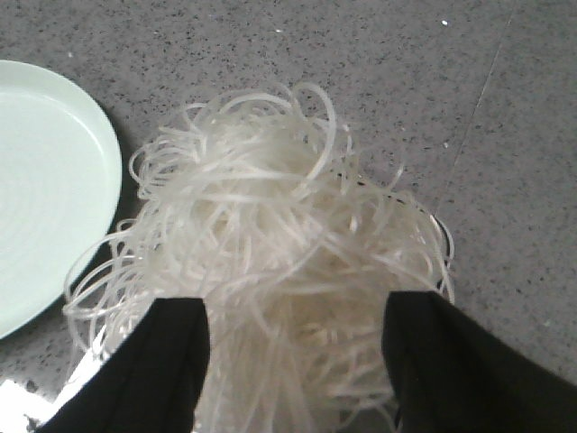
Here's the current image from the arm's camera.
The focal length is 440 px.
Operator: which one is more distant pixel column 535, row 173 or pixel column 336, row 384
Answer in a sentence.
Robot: As for pixel column 535, row 173 and pixel column 336, row 384, the farther away is pixel column 535, row 173.
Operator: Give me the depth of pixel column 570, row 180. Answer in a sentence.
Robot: In this image, the depth of pixel column 570, row 180 is roughly 300 mm.
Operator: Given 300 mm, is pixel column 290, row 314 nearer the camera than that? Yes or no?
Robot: Yes
